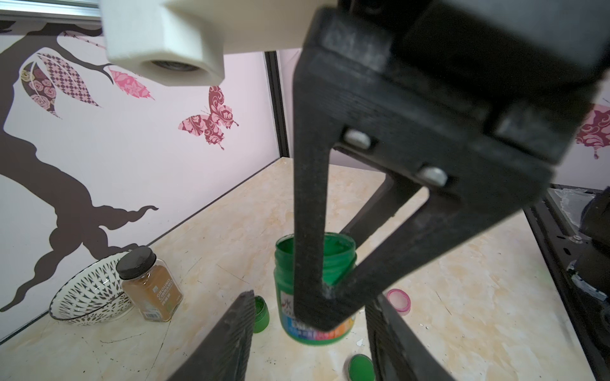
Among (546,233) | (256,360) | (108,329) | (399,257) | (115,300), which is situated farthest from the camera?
(546,233)

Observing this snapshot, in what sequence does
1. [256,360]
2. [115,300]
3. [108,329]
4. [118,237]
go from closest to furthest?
[256,360]
[115,300]
[108,329]
[118,237]

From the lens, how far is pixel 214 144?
2.080 feet

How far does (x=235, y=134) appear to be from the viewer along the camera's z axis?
0.693 m

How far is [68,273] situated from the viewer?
40.4cm

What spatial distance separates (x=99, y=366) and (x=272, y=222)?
1.074ft

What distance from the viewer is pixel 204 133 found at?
1.968ft

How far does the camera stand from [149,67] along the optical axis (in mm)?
78

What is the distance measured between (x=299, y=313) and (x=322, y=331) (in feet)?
0.034

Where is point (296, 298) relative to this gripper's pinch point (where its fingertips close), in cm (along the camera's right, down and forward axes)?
(-0.4, -1.3, -2.2)

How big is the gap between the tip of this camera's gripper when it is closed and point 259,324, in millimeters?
246

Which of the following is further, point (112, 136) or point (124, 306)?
point (112, 136)

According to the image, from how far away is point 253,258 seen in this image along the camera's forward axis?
0.417 metres

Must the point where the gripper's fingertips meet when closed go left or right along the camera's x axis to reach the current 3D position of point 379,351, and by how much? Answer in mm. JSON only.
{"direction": "right", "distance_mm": 29}

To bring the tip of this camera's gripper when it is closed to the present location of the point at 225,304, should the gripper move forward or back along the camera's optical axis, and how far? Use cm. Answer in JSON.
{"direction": "forward", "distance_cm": 24.6}

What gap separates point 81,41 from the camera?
1.231 ft

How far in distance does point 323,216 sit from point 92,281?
482 mm

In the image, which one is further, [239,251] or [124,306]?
[239,251]

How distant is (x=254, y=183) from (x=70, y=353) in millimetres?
474

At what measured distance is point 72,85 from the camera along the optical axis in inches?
14.73

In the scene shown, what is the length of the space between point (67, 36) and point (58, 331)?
17.57 inches

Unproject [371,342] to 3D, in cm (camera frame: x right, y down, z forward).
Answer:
(2.8, 6.6, 9.3)

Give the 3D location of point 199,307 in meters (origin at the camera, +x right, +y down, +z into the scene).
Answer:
(-0.171, 0.187, 0.339)

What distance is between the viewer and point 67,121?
1.234 feet

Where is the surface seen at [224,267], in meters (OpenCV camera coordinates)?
(-0.158, 0.151, 0.405)

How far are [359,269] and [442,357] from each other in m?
0.293
